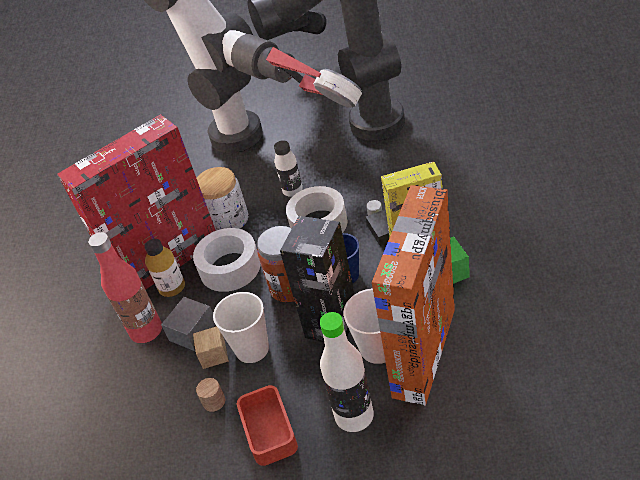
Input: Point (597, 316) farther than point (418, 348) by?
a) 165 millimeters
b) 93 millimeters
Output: a
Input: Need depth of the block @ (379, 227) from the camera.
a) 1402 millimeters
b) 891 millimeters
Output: a
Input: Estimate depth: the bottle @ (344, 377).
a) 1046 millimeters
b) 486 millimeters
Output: a
